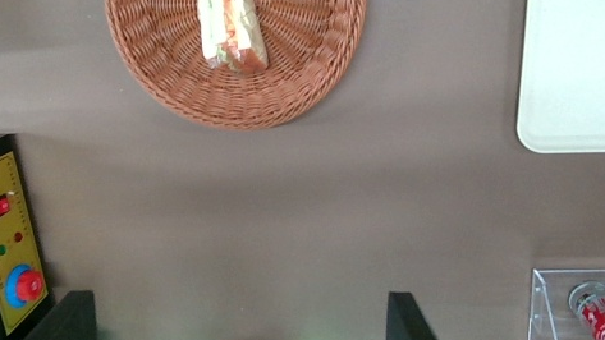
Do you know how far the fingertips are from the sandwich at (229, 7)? 15.6 inches
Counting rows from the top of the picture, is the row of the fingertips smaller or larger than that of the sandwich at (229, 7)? larger
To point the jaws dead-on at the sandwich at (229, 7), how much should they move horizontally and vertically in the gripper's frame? 1.6 inches left, then 5.1 inches up
